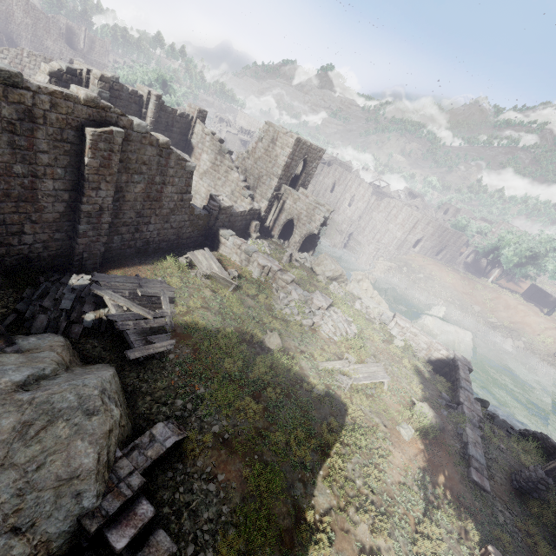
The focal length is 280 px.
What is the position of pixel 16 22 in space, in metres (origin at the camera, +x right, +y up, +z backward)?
(-54.00, 52.75, -57.31)

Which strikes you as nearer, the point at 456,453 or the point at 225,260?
the point at 456,453

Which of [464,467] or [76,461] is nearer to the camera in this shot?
[76,461]

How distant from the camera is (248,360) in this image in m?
12.5

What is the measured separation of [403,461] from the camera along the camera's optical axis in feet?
35.6

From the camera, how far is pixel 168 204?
52.7 ft

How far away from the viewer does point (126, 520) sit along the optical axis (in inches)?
235

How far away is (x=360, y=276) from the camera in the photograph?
3541 cm

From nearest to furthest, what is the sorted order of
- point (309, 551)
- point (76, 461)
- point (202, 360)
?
point (76, 461) < point (309, 551) < point (202, 360)

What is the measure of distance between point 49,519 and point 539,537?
15.1 m

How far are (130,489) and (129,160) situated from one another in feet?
40.7

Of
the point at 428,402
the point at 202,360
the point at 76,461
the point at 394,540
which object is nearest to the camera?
the point at 76,461

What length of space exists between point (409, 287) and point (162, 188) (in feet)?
123

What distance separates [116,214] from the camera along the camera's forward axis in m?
13.7

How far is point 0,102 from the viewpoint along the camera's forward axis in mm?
8320

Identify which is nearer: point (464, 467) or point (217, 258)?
point (464, 467)

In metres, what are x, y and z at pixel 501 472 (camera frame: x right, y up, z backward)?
(9.89, -8.58, -12.29)

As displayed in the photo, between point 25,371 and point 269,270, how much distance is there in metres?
13.8

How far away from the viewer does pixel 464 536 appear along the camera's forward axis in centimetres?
919

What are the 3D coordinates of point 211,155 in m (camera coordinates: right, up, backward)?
(-6.03, 11.16, -25.23)

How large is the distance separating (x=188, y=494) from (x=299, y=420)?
4616 millimetres

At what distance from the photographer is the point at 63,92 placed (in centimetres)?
936

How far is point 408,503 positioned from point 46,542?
1008 centimetres
